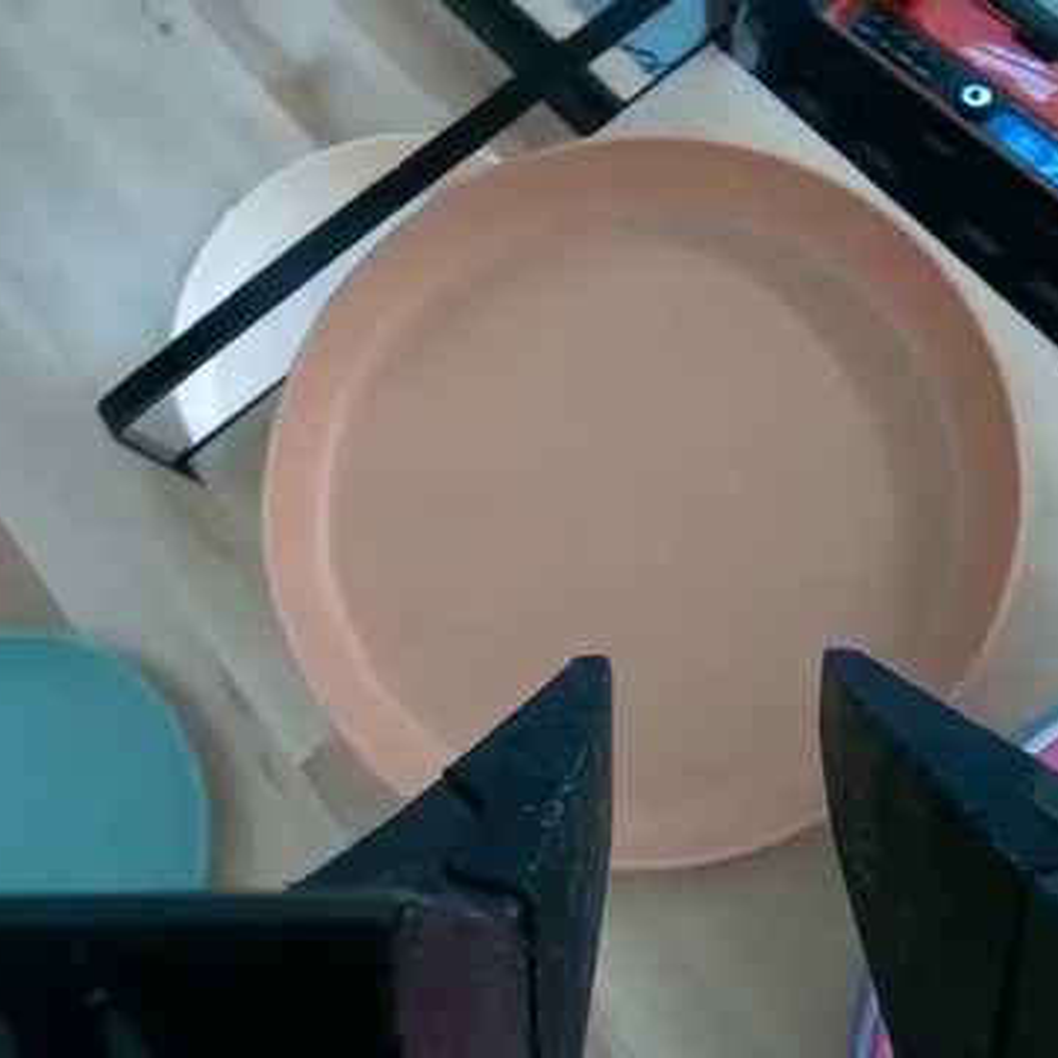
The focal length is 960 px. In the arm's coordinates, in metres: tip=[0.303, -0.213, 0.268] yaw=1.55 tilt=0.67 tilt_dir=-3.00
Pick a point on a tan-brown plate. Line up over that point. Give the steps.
Tan-brown plate: pixel (648, 451)
Spot straight below the gripper: (740, 762)
Offset right in the image ~ -0.022 m
Offset up in the image ~ 0.082 m
Image right, in the arm's axes = (cos(yaw), sin(yaw)) = (cos(1.55), sin(1.55)) = (0.021, 1.000)
Image up, in the arm's axes = (-sin(yaw), cos(yaw)) = (-1.000, 0.021)
Move = offset right * image right + offset up * image up = -0.022 * (0.021, 1.000) + 0.082 * (-1.000, 0.021) = (-0.082, -0.020) m
Goal = tip + move = (0.303, -0.213) + (-0.082, -0.020) = (0.221, -0.233) m
Distance to move = sqrt((-0.082)**2 + (-0.020)**2) = 0.084 m
Lined up already (within 0.02 m)? 0.084 >= 0.02, so no
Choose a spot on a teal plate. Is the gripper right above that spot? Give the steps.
Teal plate: pixel (1, 777)
Spot straight below the gripper: (740, 762)
Offset right in the image ~ -0.313 m
Offset up in the image ~ 0.003 m
Image right, in the arm's axes = (cos(yaw), sin(yaw)) = (cos(1.55), sin(1.55)) = (0.021, 1.000)
Image up, in the arm's axes = (-sin(yaw), cos(yaw)) = (-1.000, 0.021)
Move = offset right * image right + offset up * image up = -0.313 * (0.021, 1.000) + 0.003 * (-1.000, 0.021) = (-0.010, -0.313) m
Goal = tip + move = (0.303, -0.213) + (-0.010, -0.313) = (0.293, -0.526) m
Distance to move = sqrt((-0.010)**2 + (-0.313)**2) = 0.313 m
Lined up (within 0.02 m)? 0.313 >= 0.02, so no
